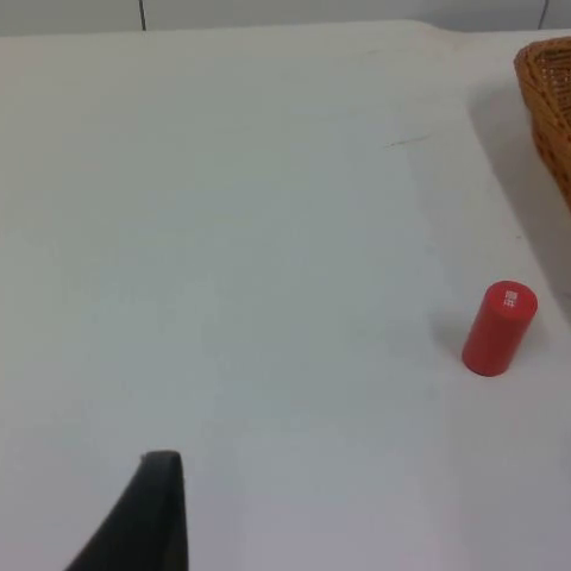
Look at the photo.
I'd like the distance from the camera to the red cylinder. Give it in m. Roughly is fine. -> About 0.43 meters.
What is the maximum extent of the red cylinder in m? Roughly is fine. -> About 0.06 meters.
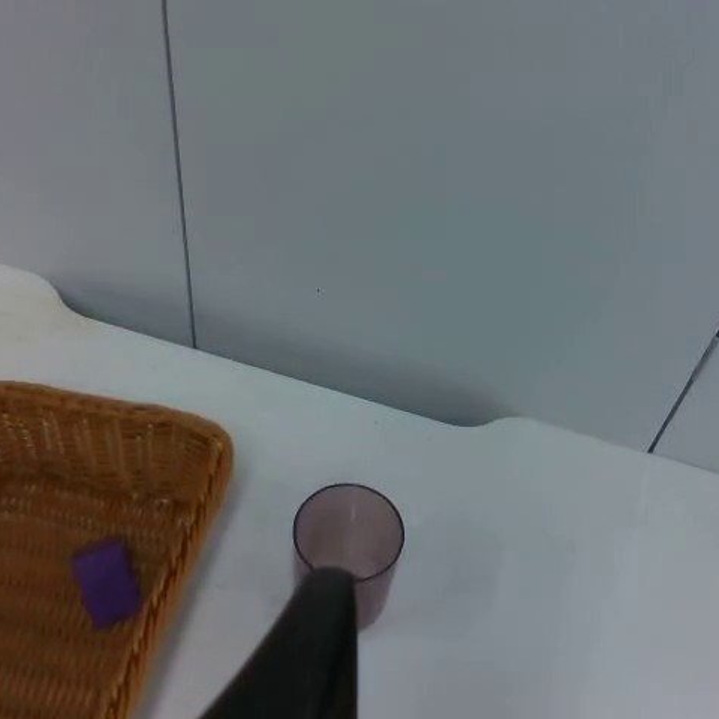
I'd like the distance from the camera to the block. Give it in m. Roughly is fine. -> About 0.60 meters.
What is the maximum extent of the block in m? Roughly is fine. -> About 0.05 meters.
